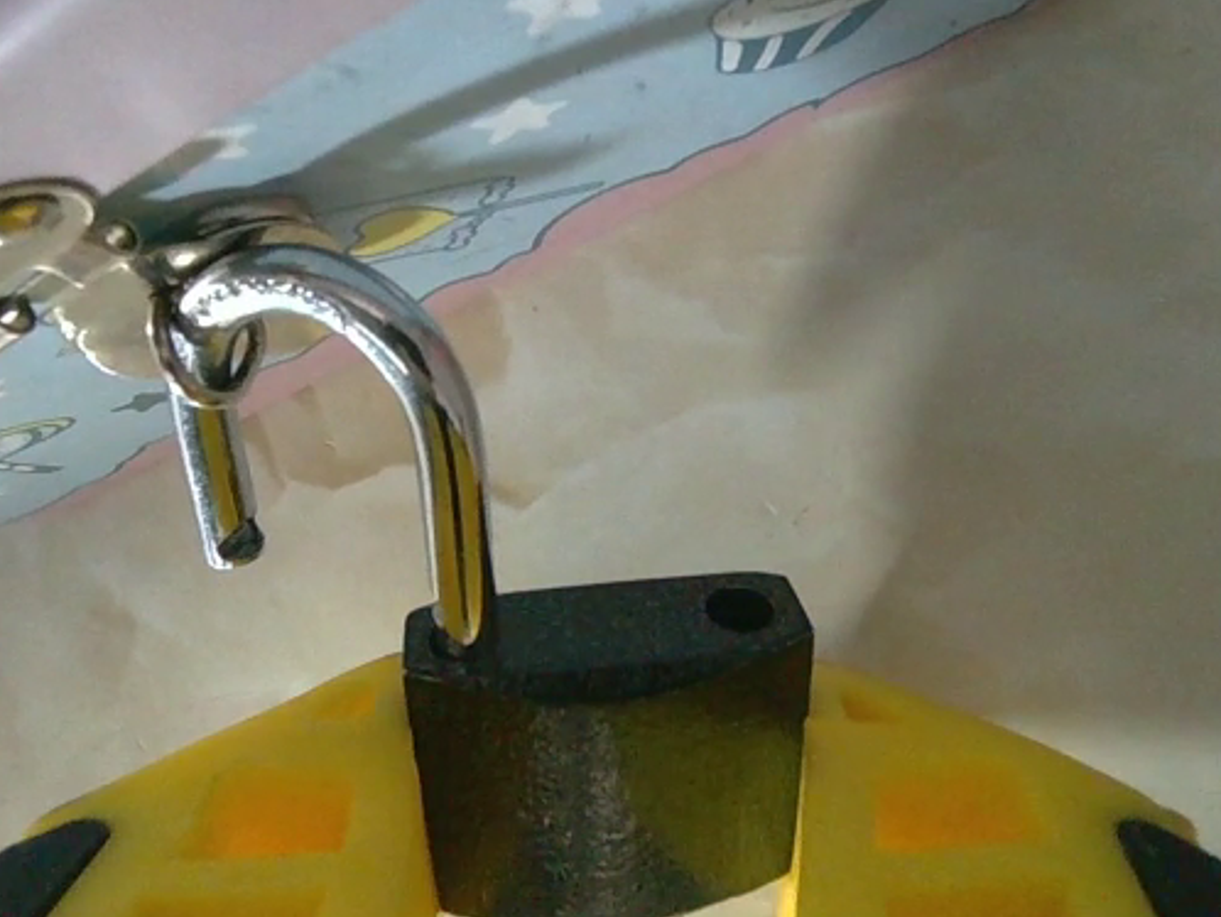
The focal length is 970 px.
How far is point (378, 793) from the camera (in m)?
0.068
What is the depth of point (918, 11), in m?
0.083
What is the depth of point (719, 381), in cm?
10.2
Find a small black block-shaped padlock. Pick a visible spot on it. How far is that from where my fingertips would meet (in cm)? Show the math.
Where the fingertips would meet: pixel (578, 718), depth ≈ 9.3 cm
Small black block-shaped padlock: pixel (606, 753), depth ≈ 7.2 cm
Ahead = object depth - fingertip depth = 7.2 - 9.3 = -2.1 cm
Right of the fingertips ≈ 0.2 cm
Down from the fingertips ≈ -0.5 cm
Total distance = sqrt(ahead^2 + right^2 + down^2) = sqrt((-2.1)^2 + 0.2^2 + (-0.5)^2) = 2.2 cm
